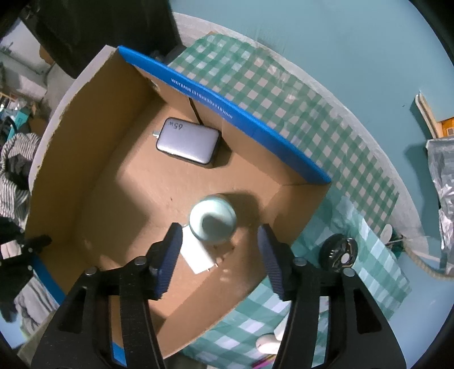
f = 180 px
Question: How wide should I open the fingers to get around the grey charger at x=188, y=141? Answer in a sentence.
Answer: It measures about 41 millimeters.

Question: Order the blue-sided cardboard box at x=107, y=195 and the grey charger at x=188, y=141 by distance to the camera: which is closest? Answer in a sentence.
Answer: The grey charger is the nearer one.

